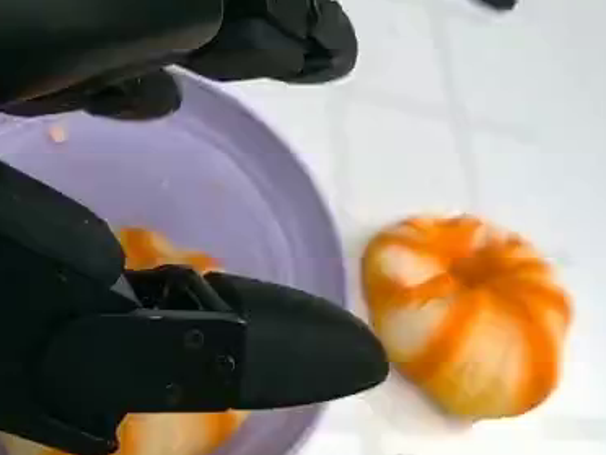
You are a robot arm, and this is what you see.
Nearer to camera: point (x=442, y=33), or the bread at (x=469, y=312)? Reply in plain English. If it isn't there, say "none". The bread at (x=469, y=312), by the look of it.
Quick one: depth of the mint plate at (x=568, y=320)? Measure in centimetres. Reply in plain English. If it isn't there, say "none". none
